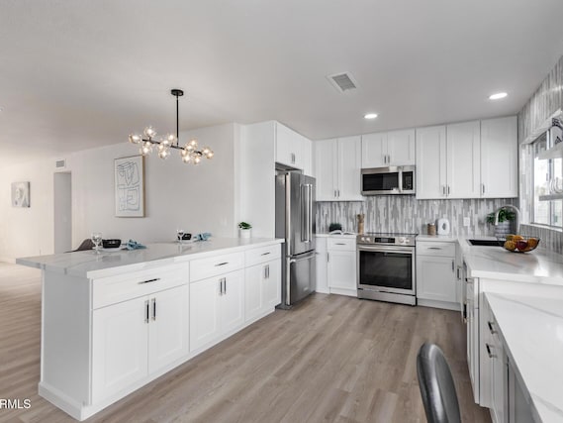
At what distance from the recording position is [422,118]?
3944 mm

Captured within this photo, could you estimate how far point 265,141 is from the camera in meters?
4.10

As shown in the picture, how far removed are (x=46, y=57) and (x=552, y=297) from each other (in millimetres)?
3641

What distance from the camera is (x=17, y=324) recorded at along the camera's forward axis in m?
3.40

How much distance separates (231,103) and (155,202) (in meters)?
2.27

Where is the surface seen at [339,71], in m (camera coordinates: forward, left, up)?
(2.64, -0.48, 1.16)

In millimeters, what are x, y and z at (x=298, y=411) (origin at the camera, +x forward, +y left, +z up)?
(1982, -104, -1252)

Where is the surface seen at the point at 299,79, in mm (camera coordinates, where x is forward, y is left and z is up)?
(2776, -155, 1154)

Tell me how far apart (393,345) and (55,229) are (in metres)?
6.97

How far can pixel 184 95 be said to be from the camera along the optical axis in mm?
3158

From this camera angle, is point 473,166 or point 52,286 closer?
point 52,286

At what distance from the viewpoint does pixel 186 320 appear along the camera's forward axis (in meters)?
2.54

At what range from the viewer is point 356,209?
200 inches

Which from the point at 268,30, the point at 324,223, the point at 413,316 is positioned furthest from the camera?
the point at 324,223

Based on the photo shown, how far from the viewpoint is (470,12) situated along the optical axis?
1865 millimetres

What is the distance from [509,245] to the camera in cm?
263

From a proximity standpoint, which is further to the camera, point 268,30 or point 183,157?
point 183,157

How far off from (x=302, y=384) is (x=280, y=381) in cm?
16

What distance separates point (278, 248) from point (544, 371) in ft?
10.5

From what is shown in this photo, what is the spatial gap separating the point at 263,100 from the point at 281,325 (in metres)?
2.41

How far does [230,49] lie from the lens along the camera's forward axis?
2.26 meters

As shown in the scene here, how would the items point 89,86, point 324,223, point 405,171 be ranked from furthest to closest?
point 324,223
point 405,171
point 89,86

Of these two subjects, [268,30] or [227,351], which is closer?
[268,30]
